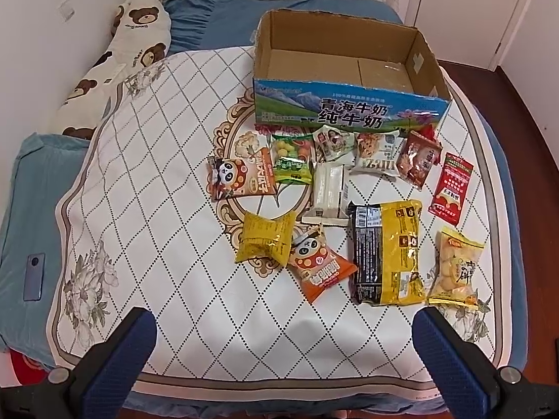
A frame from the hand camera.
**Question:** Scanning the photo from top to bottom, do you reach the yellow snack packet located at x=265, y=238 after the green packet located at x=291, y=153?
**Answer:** Yes.

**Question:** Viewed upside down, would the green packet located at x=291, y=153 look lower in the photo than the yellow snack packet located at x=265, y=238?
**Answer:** Yes.

